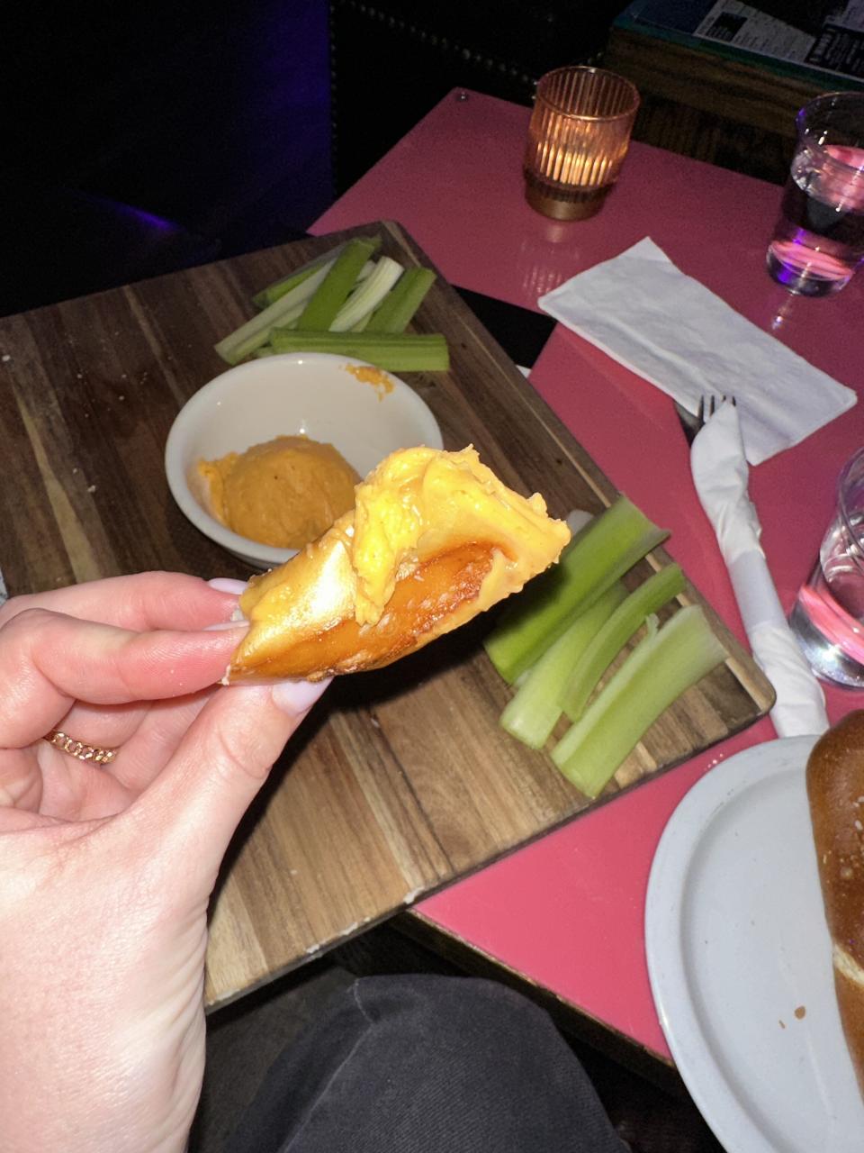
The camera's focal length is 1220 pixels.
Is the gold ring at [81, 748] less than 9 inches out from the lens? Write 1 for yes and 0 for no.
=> 0
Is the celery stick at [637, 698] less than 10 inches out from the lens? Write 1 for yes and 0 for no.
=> 0
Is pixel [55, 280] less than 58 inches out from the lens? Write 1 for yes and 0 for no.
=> 1
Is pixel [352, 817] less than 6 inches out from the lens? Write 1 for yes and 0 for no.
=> 0
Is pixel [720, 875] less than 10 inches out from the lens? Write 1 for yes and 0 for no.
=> 0
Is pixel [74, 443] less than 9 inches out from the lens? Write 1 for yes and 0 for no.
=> 0
